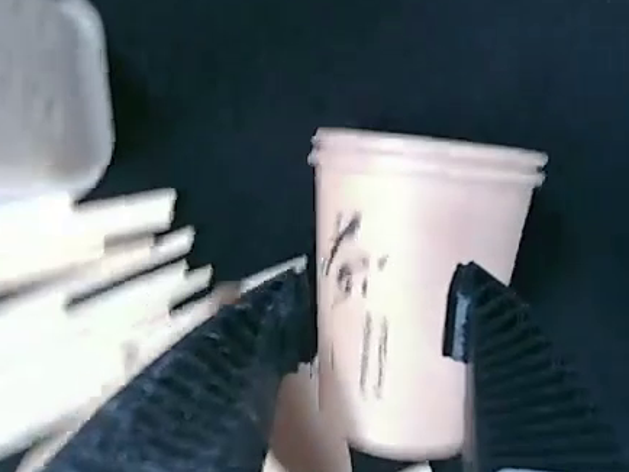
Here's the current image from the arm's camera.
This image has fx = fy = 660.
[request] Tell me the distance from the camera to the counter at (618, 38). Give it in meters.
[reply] Maybe 0.244 meters.
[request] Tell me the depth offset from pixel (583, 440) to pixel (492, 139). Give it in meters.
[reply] 0.154 meters behind.
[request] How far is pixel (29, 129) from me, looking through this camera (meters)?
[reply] About 0.195 meters.
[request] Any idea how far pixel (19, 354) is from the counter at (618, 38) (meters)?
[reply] The distance is about 0.249 meters.
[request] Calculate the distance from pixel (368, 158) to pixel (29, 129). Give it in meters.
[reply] My estimate is 0.099 meters.
